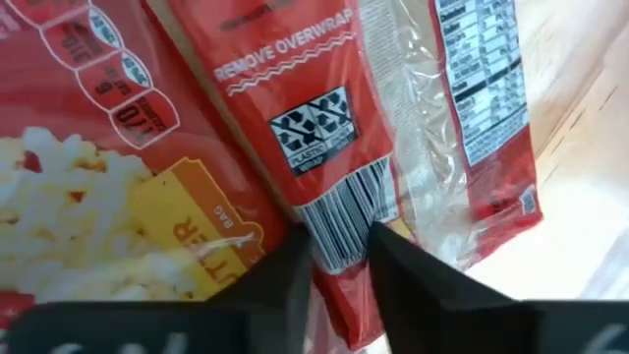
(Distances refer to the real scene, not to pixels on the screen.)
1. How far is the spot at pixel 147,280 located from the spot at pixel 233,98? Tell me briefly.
It's about 51mm.
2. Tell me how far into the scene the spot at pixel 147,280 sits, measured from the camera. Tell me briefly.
It's about 81mm away.
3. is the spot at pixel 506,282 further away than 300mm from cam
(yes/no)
No
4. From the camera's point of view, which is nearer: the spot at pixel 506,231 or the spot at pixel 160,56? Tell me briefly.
I'd say the spot at pixel 160,56.
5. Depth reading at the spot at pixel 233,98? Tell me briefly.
75mm, roughly.
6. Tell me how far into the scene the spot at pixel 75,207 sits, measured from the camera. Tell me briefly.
Depth: 71mm.
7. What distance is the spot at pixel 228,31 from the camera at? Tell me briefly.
The spot at pixel 228,31 sits about 71mm away.
